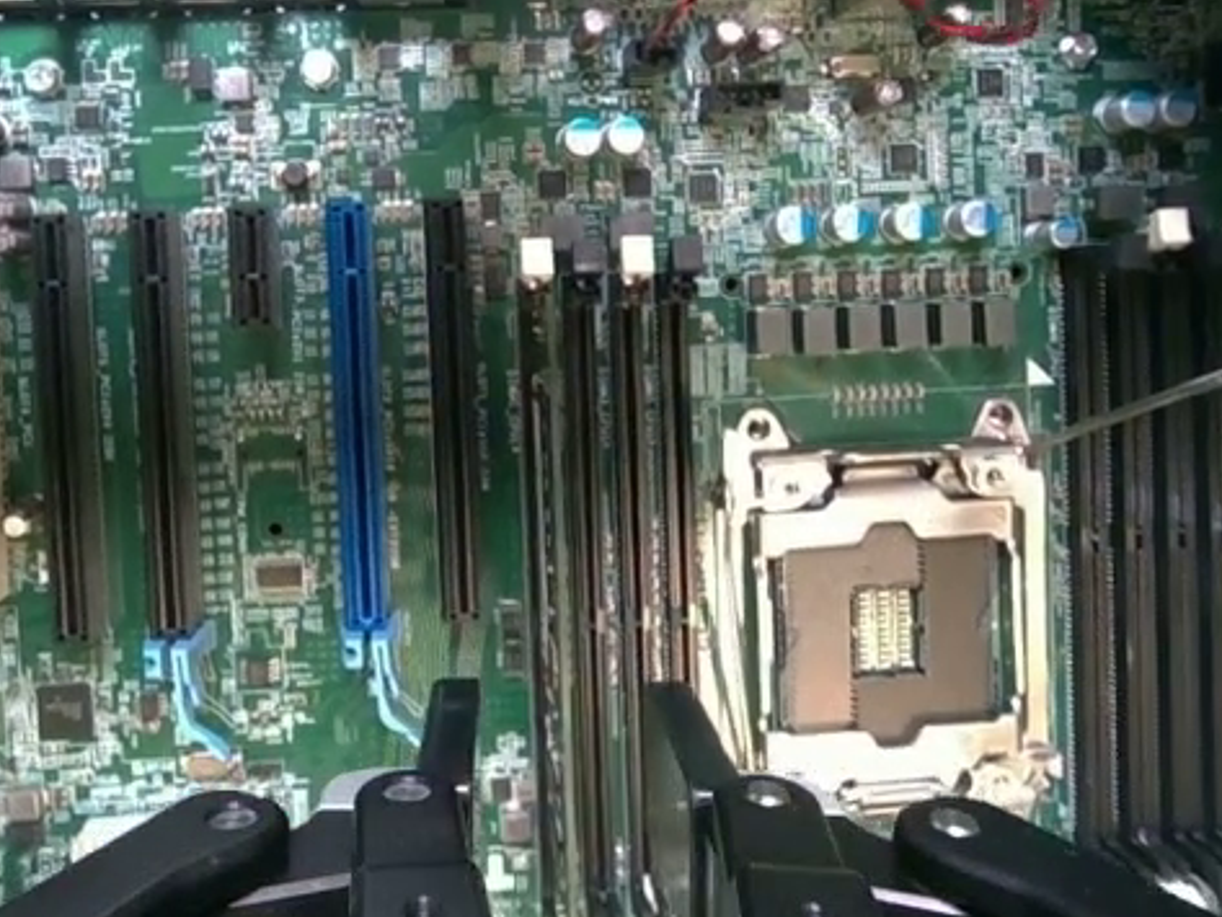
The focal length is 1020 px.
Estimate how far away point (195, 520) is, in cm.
21.9
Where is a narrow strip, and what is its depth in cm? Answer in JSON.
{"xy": [587, 499], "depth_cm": 22.3}
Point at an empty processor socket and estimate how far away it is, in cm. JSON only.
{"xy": [897, 628], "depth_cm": 22.9}
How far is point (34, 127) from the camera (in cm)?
21.7
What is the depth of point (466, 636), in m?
0.225
